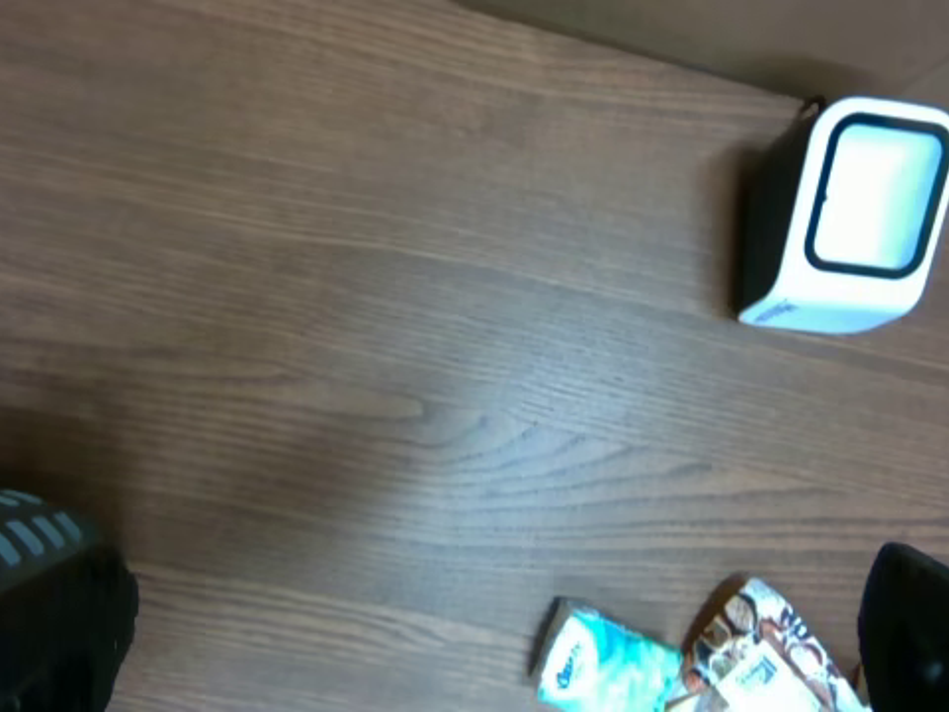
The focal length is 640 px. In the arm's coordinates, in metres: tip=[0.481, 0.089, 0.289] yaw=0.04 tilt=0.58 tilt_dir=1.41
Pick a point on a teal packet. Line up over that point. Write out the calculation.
Teal packet: at (605, 671)
Spot straight below the gripper: (395, 466)
Gap right in the image ~ 0.120 m
Gap up in the image ~ -0.114 m
Image right, in the arm's axes = (cos(yaw), sin(yaw)) = (cos(0.04), sin(0.04)) = (0.999, 0.040)
Image up, in the arm's axes = (-sin(yaw), cos(yaw)) = (-0.040, 0.999)
Move = gap right * image right + gap up * image up = 0.120 * (0.999, 0.040) + (-0.114) * (-0.040, 0.999) = (0.124, -0.109) m
New position = tip + move = (0.481, 0.089) + (0.124, -0.109) = (0.605, -0.020) m
Distance to move = sqrt(0.124**2 + (-0.109)**2) = 0.165 m
Lined up before moving (within 0.02 m)? 0.165 >= 0.02, so no
